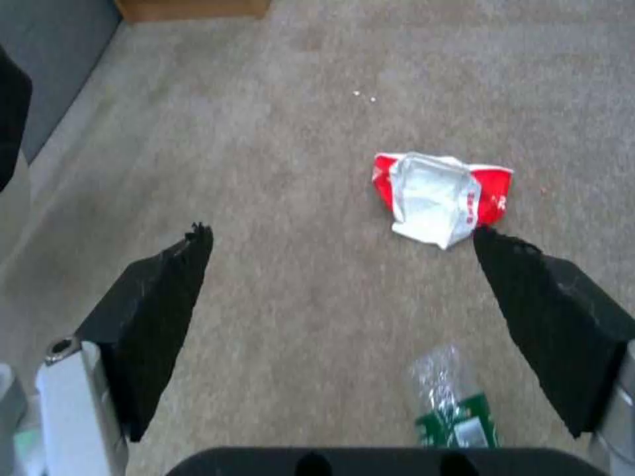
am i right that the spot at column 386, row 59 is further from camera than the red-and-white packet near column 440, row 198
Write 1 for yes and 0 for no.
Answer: 1
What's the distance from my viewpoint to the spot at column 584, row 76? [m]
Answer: roughly 0.426 meters
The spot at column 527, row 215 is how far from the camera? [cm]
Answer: roughly 36.6 centimeters
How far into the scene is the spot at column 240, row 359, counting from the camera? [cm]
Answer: roughly 37.6 centimeters
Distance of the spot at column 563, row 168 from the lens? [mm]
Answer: roughly 379 millimeters
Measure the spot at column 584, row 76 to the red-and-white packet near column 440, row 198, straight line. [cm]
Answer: roughly 26.3 centimeters
